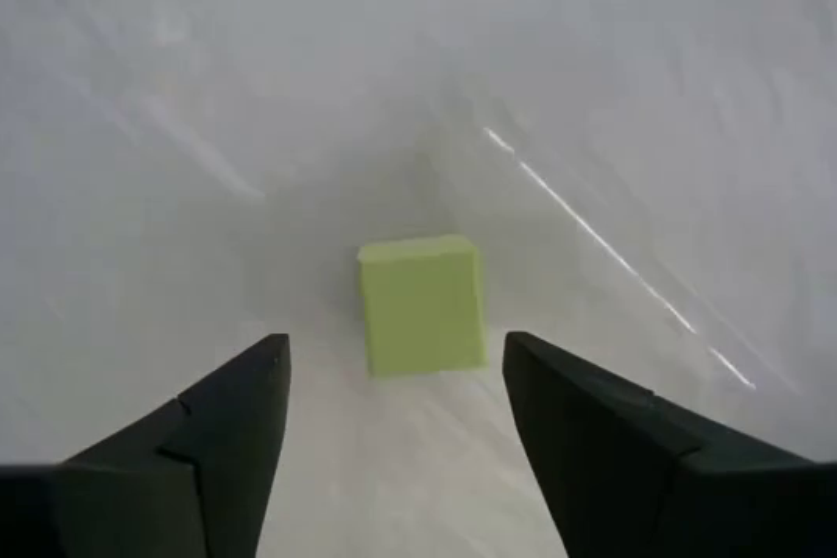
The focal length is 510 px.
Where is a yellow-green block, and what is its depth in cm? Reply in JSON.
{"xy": [421, 303], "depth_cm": 12.7}
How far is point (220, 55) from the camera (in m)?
0.150
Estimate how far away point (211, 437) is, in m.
0.064
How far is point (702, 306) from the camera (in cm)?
15.3
